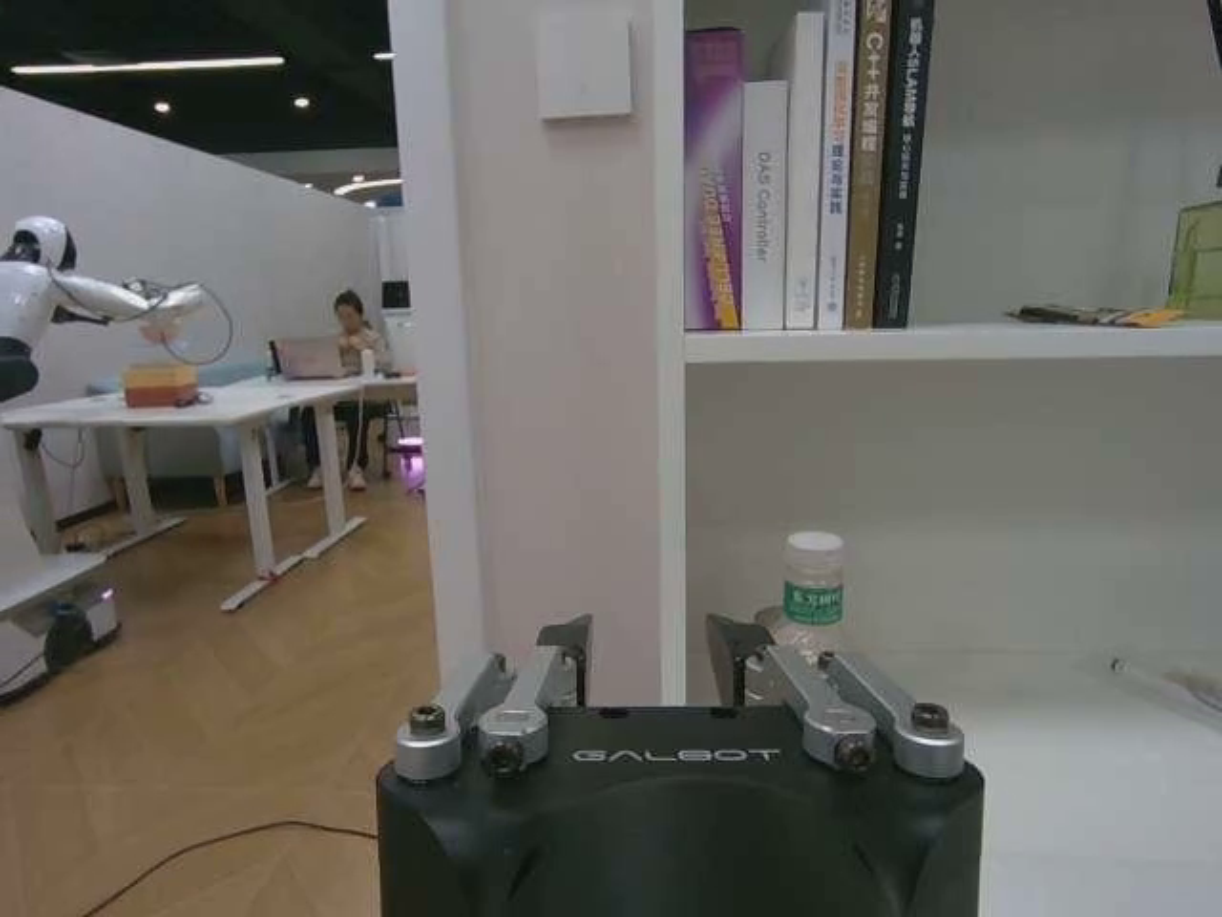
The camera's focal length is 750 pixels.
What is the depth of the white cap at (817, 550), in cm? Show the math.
Real span ≈ 3.9 cm
Opposite edges: (785, 550), (842, 550)
Span in the image = 842 − 785 = 57 px
Distance from the camera = focal length × real span / span in the image = 750 × 3.9 / 57 = 51.3 cm
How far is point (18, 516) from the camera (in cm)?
222.2
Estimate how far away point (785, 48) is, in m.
0.528
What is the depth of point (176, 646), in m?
2.497
